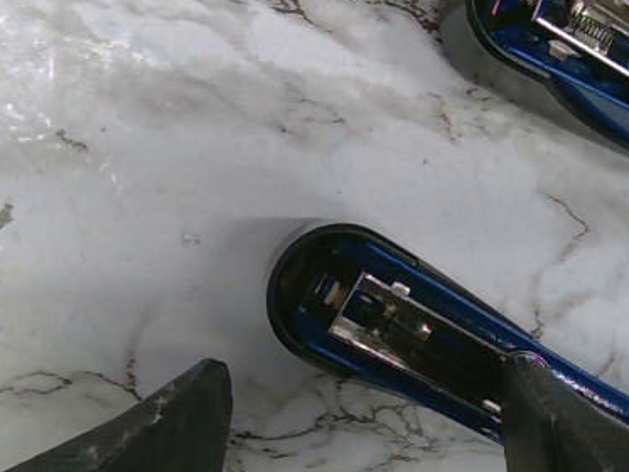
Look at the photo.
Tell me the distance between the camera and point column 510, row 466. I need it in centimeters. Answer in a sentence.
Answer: The camera sees point column 510, row 466 at a depth of 13.0 cm.
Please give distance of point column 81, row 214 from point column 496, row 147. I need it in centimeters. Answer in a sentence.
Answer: Taking depth into account, point column 81, row 214 and point column 496, row 147 are 9.0 cm apart.
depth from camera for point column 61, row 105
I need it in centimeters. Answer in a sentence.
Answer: The camera is separated from point column 61, row 105 by 14.6 cm.
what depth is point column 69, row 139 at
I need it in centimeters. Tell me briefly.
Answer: The scene depth at point column 69, row 139 is 14.7 cm.
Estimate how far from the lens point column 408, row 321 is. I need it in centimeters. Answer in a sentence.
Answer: Point column 408, row 321 has a depth from the camera of 14.1 cm.
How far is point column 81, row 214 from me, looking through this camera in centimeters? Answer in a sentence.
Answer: Measured from the camera, point column 81, row 214 is 14.9 cm away.
